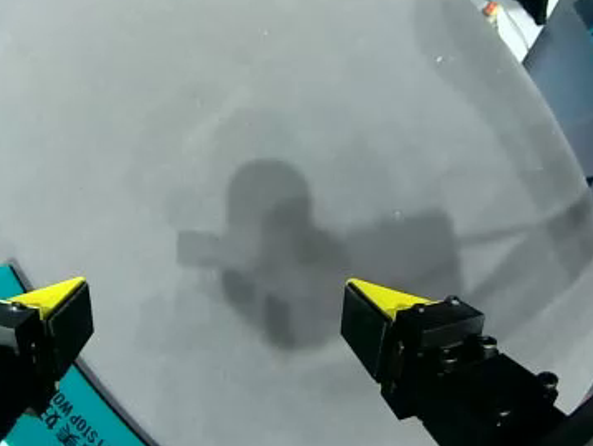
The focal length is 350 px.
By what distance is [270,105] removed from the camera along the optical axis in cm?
30.2

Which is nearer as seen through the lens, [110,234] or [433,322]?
[433,322]

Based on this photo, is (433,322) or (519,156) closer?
(433,322)

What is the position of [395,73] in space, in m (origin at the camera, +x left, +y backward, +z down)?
(-0.104, -0.322, -0.144)

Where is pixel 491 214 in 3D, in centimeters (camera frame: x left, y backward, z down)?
(-21.3, -34.0, 0.0)

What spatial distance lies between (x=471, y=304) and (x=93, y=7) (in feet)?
1.675

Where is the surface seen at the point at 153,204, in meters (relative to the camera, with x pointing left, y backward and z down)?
(0.123, -0.285, -0.014)

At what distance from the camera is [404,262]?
0.323 meters

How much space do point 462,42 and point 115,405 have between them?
0.536 m

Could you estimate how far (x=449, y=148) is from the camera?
0.331 m

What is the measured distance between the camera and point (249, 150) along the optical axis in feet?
0.979

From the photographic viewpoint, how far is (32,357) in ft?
0.205

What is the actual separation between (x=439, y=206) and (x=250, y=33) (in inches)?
9.83

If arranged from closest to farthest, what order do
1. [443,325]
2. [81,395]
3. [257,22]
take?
[443,325], [81,395], [257,22]

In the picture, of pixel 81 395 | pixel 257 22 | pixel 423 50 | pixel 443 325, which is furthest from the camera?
pixel 423 50

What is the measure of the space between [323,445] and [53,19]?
21.17 inches

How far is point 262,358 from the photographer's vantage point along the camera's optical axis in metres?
0.301

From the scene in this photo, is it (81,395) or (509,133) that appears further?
(509,133)

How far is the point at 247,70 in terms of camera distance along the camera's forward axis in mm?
298

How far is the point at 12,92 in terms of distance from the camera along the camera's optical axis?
25.6 centimetres

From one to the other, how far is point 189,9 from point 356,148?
21.5 cm

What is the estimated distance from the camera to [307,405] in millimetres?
309

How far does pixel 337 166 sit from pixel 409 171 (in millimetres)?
74
